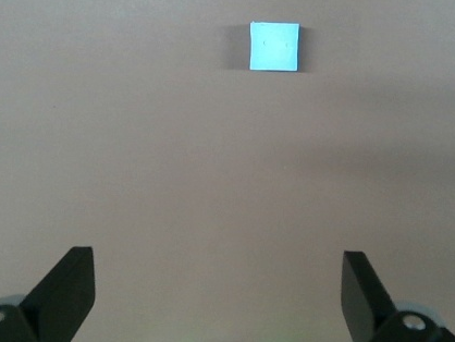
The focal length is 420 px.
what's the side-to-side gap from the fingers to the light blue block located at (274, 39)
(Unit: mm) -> right 47 millimeters
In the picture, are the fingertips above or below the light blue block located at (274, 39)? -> below
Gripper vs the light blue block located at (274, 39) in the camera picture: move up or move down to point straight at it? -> up
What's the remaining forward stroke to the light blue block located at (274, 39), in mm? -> approx. 383 millimeters
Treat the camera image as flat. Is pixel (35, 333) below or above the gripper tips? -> below
